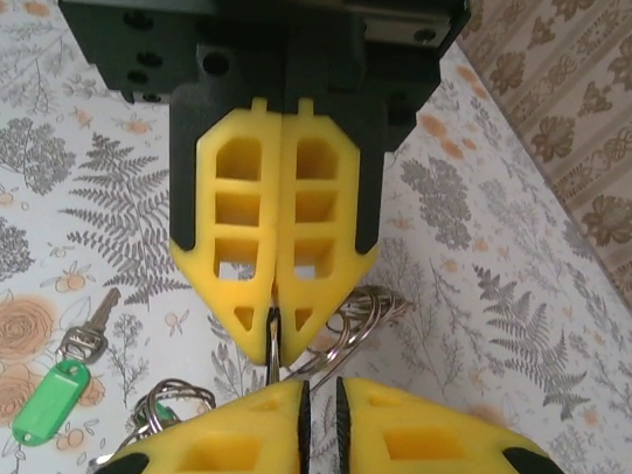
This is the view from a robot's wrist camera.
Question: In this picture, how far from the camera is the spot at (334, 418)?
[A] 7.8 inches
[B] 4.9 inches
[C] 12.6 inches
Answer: [C] 12.6 inches

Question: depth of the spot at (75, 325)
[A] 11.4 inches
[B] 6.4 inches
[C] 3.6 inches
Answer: [A] 11.4 inches

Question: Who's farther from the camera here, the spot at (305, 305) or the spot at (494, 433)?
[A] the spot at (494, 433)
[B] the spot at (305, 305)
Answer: [B] the spot at (305, 305)

